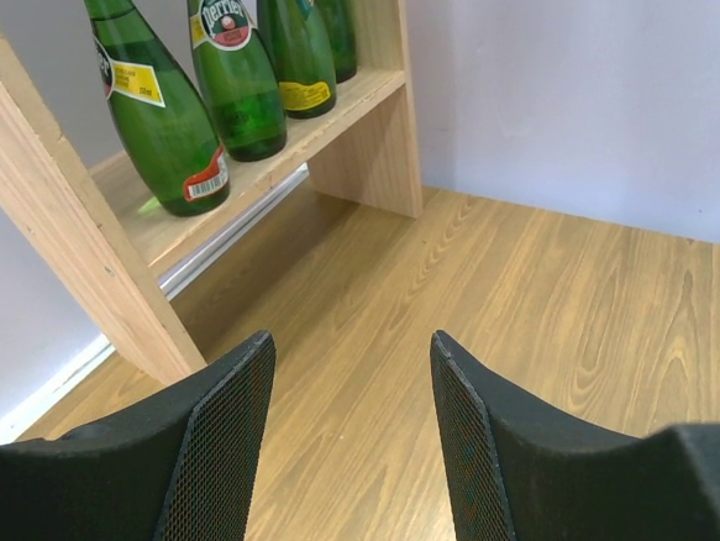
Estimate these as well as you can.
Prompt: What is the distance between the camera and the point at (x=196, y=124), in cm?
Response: It's about 36.5 cm away.

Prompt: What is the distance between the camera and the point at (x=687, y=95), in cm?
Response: It's about 55.1 cm away.

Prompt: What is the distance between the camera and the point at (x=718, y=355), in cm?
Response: It's about 46.7 cm away.

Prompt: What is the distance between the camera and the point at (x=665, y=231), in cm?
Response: It's about 66.3 cm away.

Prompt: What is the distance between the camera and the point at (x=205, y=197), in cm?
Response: It's about 39.2 cm away.

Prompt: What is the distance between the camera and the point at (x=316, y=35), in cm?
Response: It's about 46.6 cm away.

